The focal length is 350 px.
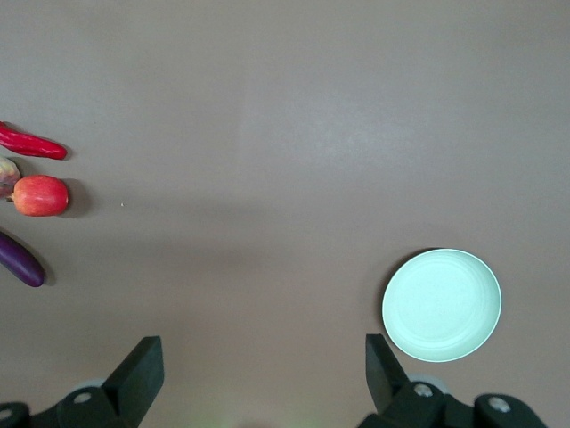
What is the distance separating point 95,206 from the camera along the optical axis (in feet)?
2.080

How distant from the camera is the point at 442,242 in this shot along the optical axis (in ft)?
2.130

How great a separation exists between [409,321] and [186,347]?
437mm

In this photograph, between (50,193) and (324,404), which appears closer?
(50,193)

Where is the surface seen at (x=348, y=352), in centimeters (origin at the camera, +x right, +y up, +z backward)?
(12.2, -27.2, -68.1)

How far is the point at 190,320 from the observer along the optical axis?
669mm

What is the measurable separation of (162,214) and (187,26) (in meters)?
0.333

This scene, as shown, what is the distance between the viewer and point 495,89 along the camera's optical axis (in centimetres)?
60.7

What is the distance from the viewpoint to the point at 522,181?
63.2 cm

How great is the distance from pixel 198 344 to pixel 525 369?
658 millimetres

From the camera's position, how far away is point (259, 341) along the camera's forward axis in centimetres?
67.6

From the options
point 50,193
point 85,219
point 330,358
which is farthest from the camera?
point 330,358

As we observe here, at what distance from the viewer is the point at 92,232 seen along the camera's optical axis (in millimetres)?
641

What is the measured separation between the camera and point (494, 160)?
62.6 cm

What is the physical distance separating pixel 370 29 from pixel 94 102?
0.500 m

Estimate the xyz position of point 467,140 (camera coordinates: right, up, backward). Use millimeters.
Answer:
(326, 136, -621)

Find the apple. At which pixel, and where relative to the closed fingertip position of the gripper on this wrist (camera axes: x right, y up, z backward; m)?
(40, 195), offset (-0.396, 0.092, -0.400)

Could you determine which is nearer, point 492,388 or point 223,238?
point 223,238
